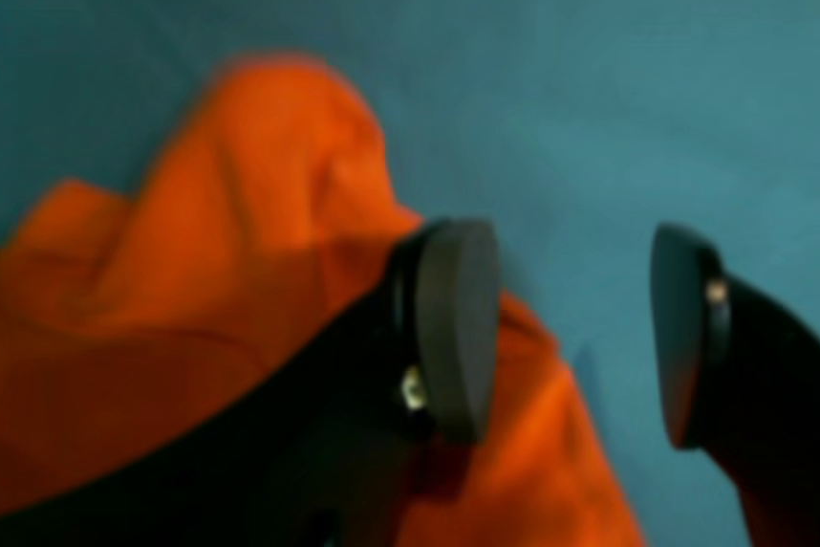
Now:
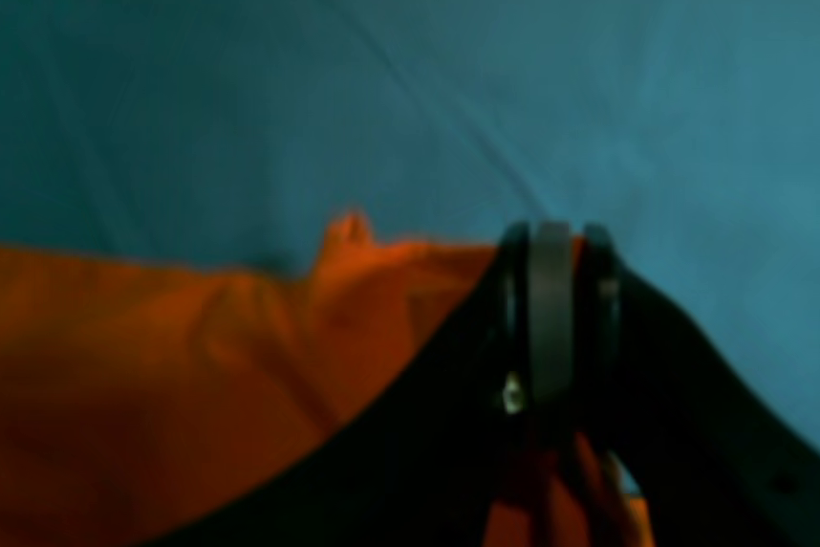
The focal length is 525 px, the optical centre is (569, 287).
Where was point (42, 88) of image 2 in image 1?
out of view
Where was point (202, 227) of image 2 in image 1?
out of view
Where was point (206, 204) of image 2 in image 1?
out of view
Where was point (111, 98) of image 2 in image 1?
out of view
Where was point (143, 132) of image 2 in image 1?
out of view
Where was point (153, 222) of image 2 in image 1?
out of view
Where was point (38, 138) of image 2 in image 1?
out of view
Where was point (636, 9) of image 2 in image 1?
out of view
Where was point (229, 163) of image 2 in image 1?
out of view
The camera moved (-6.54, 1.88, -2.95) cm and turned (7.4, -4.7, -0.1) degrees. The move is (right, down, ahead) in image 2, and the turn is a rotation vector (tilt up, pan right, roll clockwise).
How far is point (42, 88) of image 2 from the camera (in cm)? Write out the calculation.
In image 1: out of view, so can't triangulate
Estimated depth ≈ 22.5 cm
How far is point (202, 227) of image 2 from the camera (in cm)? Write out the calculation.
In image 1: out of view, so can't triangulate
Estimated depth ≈ 21.0 cm
